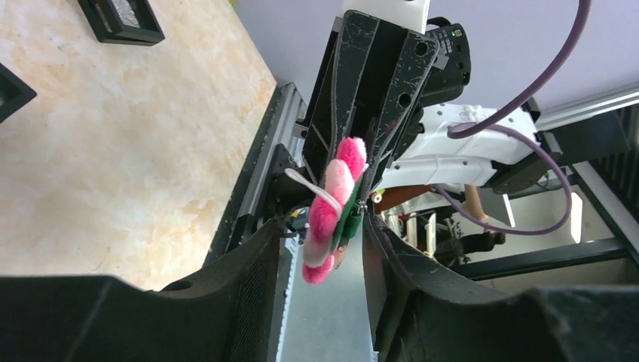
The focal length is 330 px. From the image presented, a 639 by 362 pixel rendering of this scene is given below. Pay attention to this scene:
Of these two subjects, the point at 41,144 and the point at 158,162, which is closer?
the point at 41,144

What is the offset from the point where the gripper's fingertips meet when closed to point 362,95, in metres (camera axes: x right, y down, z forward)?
(0.025, -0.077, 0.070)

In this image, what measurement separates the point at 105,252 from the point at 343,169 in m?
0.23

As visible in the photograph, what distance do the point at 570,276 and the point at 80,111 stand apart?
4598mm

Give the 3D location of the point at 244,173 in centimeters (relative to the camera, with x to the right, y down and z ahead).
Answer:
(-11.5, -1.1, 46.8)

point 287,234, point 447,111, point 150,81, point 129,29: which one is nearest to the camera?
point 129,29

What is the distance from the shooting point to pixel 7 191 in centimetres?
20.9

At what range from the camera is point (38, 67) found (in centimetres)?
24.7

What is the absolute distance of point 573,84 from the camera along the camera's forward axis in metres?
0.68

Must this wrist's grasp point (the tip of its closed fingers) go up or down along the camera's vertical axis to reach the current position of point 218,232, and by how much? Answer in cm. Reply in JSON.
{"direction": "down", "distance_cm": 4.1}

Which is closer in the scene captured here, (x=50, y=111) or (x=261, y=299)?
(x=261, y=299)

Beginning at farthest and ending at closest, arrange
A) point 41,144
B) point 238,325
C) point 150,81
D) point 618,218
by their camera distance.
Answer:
point 618,218 → point 150,81 → point 41,144 → point 238,325

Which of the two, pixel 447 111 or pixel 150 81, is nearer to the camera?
pixel 150 81

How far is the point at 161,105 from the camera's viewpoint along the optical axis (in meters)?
0.35

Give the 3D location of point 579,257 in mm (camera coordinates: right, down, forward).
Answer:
(2839, 850, 3582)

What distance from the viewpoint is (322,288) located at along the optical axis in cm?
58.2

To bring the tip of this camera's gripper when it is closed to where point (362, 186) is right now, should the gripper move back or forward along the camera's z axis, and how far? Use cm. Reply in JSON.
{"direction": "forward", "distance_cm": 2.4}

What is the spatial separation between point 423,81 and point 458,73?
0.10 meters

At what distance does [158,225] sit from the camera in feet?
1.01

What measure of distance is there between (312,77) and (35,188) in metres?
0.58

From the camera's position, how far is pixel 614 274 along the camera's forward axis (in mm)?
3474

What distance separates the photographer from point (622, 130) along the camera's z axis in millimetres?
794

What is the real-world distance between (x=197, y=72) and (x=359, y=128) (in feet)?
0.99

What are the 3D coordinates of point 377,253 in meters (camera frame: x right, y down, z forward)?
(0.017, 0.024, 0.108)

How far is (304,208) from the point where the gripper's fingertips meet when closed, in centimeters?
38.4

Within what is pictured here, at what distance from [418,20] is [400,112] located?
0.06 meters

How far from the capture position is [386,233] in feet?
0.42
